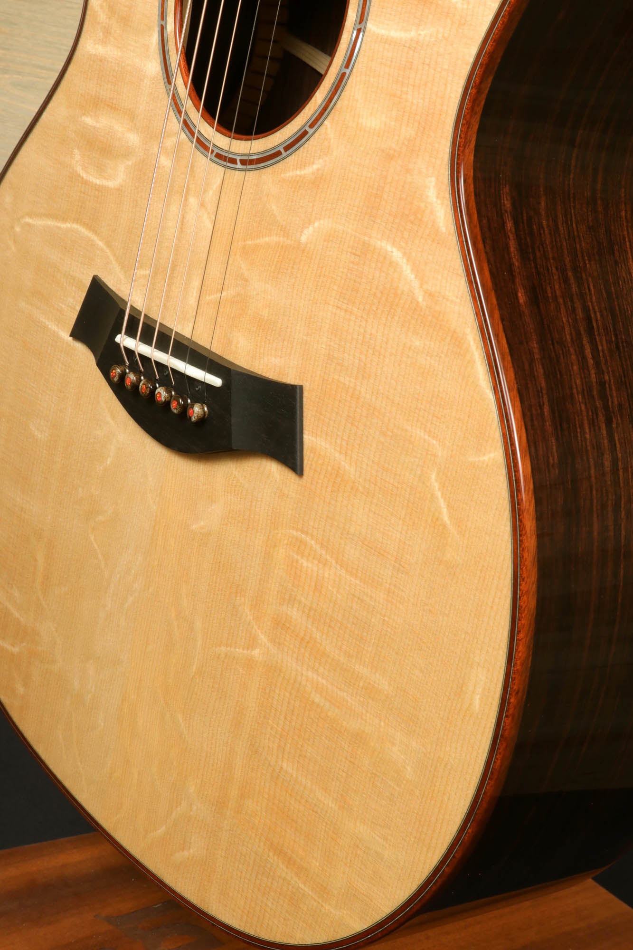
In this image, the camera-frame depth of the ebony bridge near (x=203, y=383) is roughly 0.821 m.
